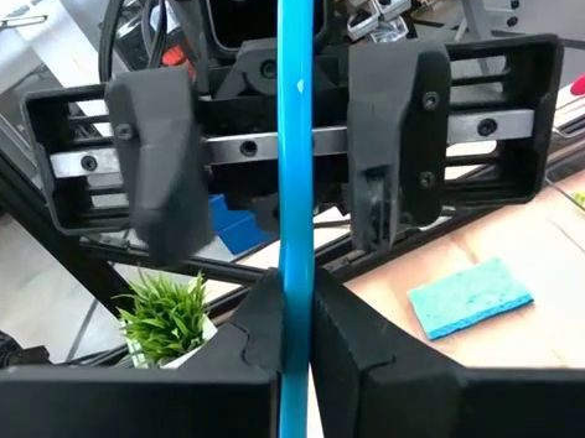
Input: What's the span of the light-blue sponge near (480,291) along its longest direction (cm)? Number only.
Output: 9.9
